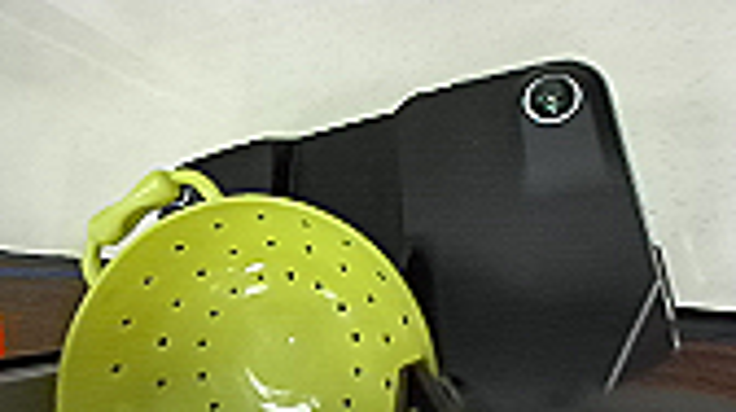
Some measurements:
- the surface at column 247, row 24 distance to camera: 101.3 cm
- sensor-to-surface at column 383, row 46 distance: 80.8 cm
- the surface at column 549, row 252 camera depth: 38.0 cm
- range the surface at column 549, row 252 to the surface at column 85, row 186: 117.0 cm
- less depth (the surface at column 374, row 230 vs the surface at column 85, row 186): the surface at column 374, row 230
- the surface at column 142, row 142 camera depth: 102.3 cm
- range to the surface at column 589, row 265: 36.3 cm
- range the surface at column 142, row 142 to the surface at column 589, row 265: 104.8 cm
